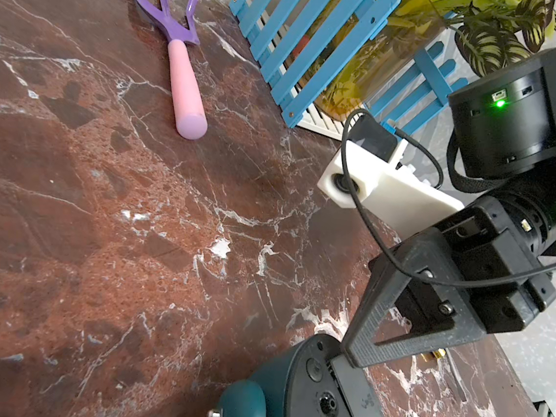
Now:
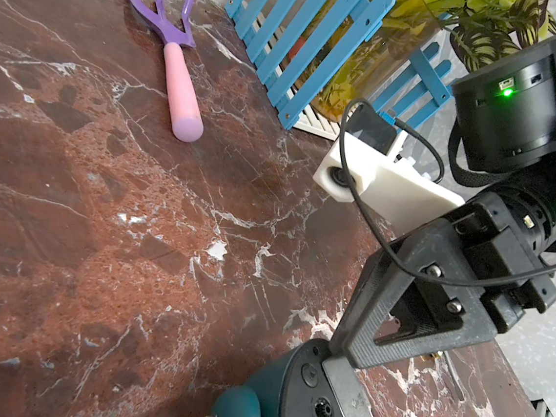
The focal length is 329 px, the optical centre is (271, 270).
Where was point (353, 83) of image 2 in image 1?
[357, 82]
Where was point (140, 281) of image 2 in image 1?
[144, 278]
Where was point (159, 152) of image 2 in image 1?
[163, 149]
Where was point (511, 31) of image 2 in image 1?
[517, 31]
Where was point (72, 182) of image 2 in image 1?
[76, 178]
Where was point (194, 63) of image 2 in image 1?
[198, 60]
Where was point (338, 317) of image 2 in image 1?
[341, 316]
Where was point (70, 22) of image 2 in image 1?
[74, 18]
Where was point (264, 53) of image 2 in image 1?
[268, 51]
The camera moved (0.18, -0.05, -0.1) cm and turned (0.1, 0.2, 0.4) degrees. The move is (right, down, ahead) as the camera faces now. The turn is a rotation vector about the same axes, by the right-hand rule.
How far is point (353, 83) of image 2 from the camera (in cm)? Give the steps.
Same point in image 1: (357, 82)
Lens distortion: small, but non-square pixels can throw off triangulation
Depth ≈ 48.5 cm
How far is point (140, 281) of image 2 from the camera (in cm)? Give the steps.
Same point in image 1: (144, 278)
Lens distortion: small
Without the rotation = (144, 278) rotated by (-0.1, -0.2, -0.4) degrees = (143, 279)
Parallax in x = 143 − 140 = 3 px, too small to triangulate
Depth ≈ 20.0 cm
